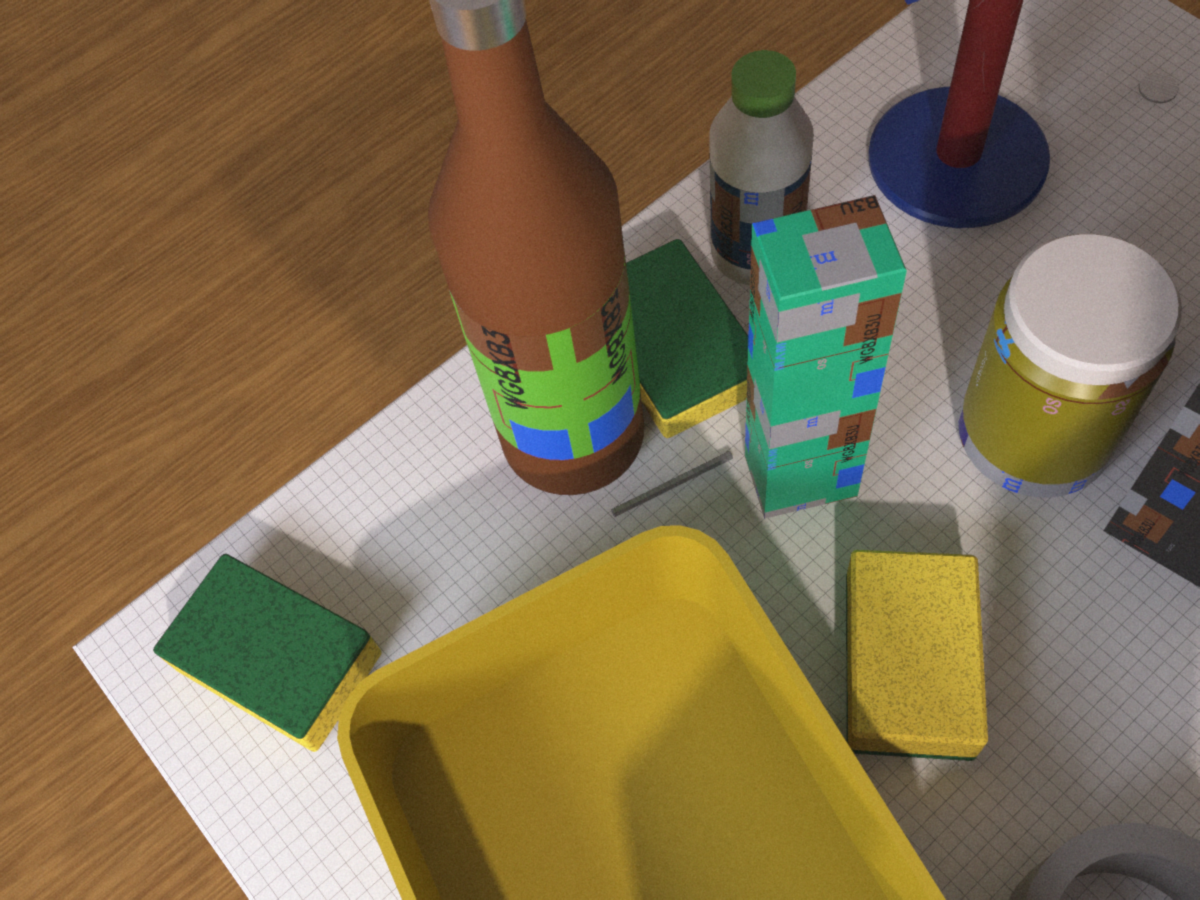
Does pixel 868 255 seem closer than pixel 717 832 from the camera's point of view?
Yes

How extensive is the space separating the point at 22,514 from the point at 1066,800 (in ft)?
4.332

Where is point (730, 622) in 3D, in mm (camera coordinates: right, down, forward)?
(60, 79, 581)

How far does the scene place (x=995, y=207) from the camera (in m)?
0.699

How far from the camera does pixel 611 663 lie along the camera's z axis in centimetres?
60.2

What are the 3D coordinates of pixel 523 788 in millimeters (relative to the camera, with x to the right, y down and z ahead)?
(-35, 154, 578)

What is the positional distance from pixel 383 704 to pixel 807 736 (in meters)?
0.182

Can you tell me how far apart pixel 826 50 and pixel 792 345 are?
4.540 feet

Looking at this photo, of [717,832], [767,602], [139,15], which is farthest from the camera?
[139,15]

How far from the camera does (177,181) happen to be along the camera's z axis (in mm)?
1746

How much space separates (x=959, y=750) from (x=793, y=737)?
0.236 feet

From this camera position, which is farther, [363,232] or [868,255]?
[363,232]

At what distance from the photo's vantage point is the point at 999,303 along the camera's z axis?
558 mm

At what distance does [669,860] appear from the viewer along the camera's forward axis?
1.830 feet

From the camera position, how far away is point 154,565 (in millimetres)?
1476

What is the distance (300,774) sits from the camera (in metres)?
0.593

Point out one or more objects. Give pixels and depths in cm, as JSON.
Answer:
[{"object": "sponge", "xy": [268, 651], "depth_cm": 59.1}]

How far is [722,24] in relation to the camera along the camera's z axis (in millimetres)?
1795
